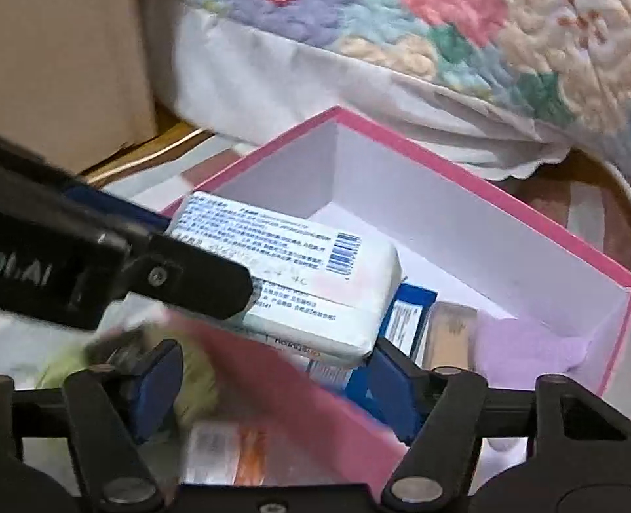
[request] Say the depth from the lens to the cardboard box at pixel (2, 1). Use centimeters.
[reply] 31.4 centimeters
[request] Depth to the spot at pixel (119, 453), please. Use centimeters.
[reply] 6.3 centimeters
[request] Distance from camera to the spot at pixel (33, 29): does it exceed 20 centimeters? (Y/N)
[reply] Y
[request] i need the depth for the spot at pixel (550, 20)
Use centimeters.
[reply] 27.8 centimeters
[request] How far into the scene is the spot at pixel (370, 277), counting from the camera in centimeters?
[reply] 14.1 centimeters
